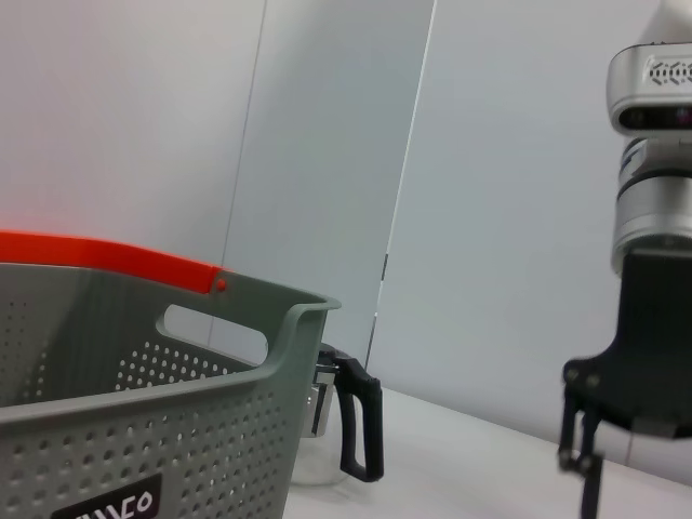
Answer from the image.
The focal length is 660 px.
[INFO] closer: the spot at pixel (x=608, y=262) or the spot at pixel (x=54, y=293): spot at pixel (x=54, y=293)
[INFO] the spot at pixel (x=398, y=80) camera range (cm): 93.6
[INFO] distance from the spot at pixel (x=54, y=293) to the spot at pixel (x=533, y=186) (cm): 65.0
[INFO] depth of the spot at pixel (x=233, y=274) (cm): 49.9
